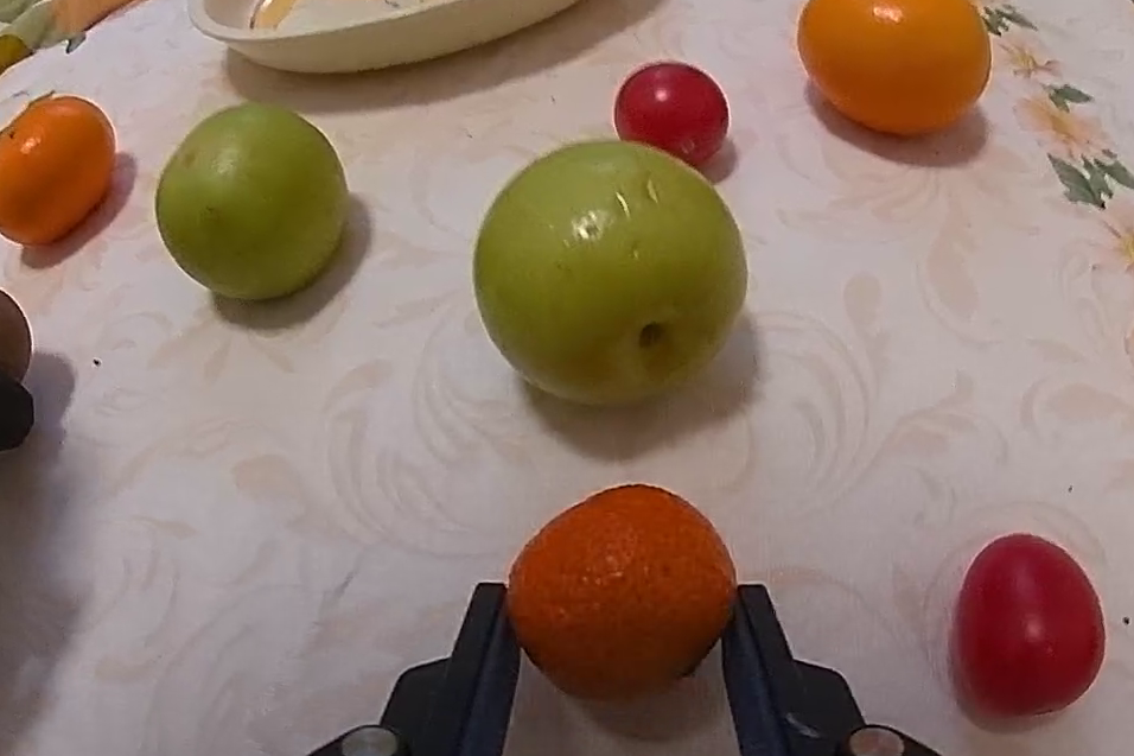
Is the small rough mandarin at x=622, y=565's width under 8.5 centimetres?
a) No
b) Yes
b) Yes
